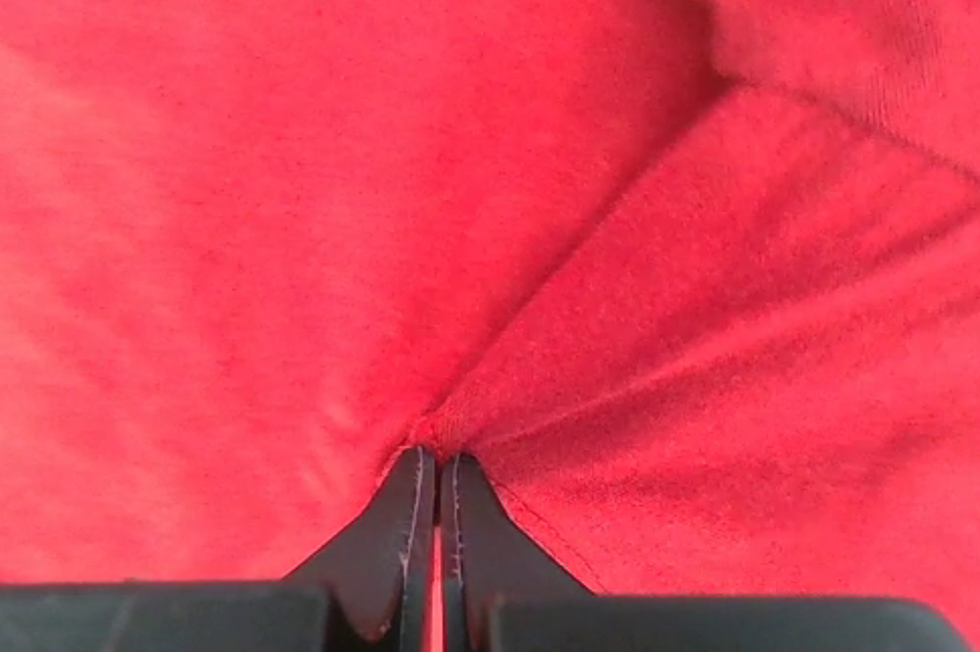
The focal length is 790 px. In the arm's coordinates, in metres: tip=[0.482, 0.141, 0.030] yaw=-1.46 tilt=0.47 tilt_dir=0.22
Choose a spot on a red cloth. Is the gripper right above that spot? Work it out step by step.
Red cloth: at (667, 200)
Spot straight below the gripper: (442, 440)
Offset right in the image ≈ 0.041 m
Offset up in the image ≈ 0.048 m
Image right, in the arm's axes = (cos(yaw), sin(yaw)) = (cos(-1.46), sin(-1.46)) = (0.111, -0.994)
Image up, in the arm's axes = (-sin(yaw), cos(yaw)) = (0.994, 0.111)
Move = offset right × image right + offset up × image up = 0.041 × (0.111, -0.994) + 0.048 × (0.994, 0.111) = (0.052, -0.035) m
New position = tip + move = (0.482, 0.141) + (0.052, -0.035) = (0.534, 0.106) m
Length of the move = √(0.052² + (-0.035)²) = 0.063 m
Lined up (within 0.02 m)? 0.063 ≥ 0.02, so no
